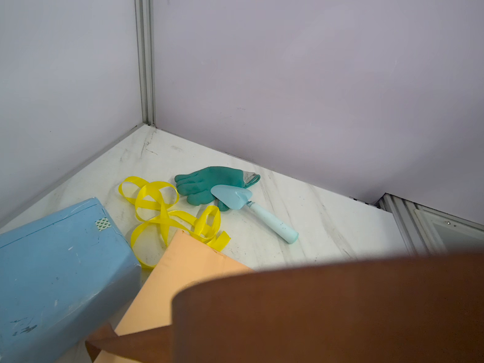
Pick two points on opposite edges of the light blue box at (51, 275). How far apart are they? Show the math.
Physical span ≈ 14.7 cm
Edges: (30, 222), (78, 341)
Span in the image = √((78 − 30)² + (341 − 222)²) = 128 px
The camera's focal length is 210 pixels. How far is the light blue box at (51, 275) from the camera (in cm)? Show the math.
Distance = focal length × physical span ÷ span in the image = 210 × 14.7 ÷ 128 = 24.1 cm
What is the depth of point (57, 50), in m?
0.366
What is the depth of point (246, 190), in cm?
45.7
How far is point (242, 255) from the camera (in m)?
0.372
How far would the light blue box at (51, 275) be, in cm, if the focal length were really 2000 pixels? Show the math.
Distance = focal length × physical span ÷ span in the image = 2000 × 14.7 ÷ 128 = 229.7 cm
